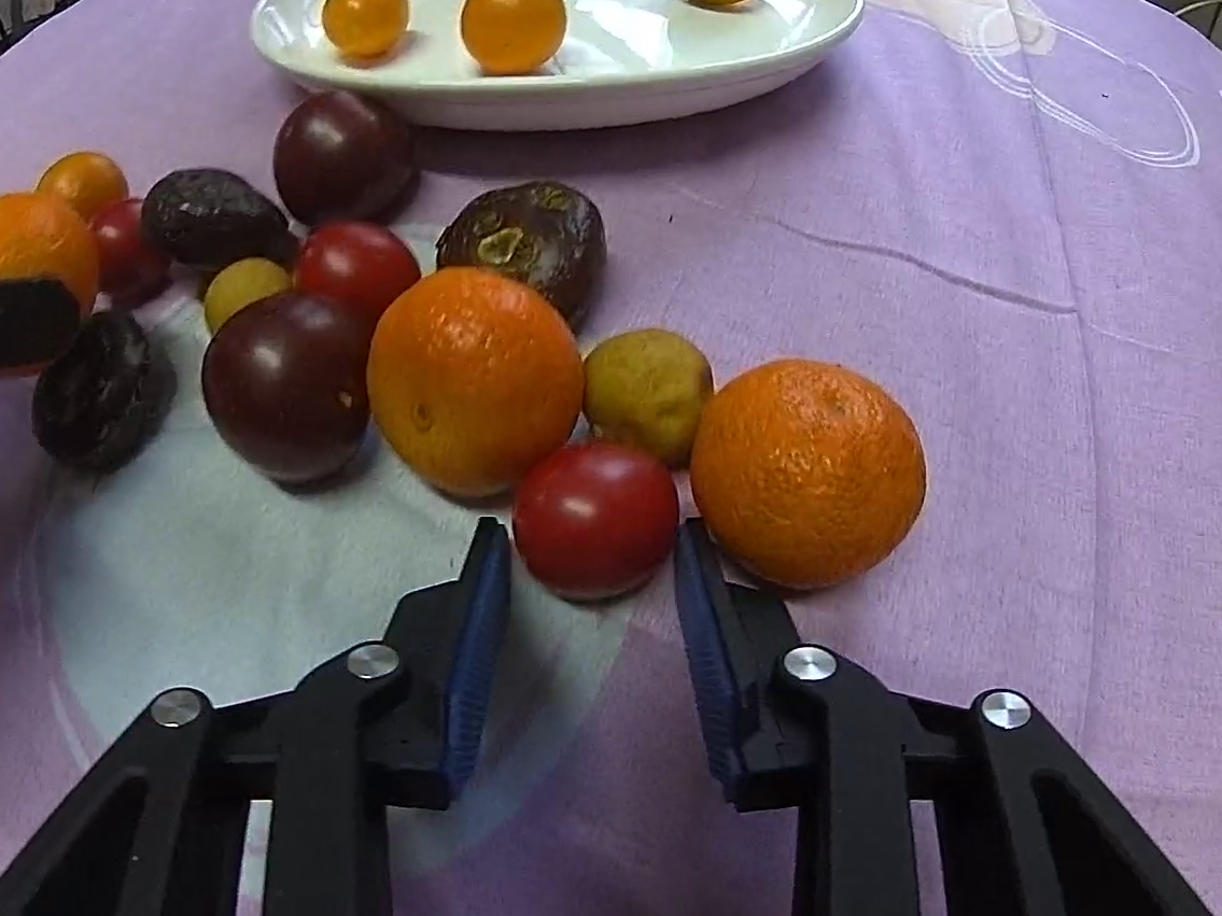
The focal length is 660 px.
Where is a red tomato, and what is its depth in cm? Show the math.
Position in the image: (597, 518)
Edge pixels: (512, 504), (673, 539)
Apparent size = sqrt((673 - 512)^2 + (539 - 504)^2) = 165 px
Physical size ≈ 2.9 cm
Depth = focal length * physical size / apparent size = 660 * 2.9 / 165 = 11.6 cm
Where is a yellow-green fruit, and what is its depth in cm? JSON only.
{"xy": [647, 392], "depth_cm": 12.6}
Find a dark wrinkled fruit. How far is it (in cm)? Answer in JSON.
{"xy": [101, 389], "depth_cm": 12.6}
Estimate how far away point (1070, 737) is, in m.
0.096
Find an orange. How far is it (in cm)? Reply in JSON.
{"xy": [809, 473], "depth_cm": 10.3}
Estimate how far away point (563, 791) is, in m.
0.100
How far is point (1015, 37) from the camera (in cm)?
27.6
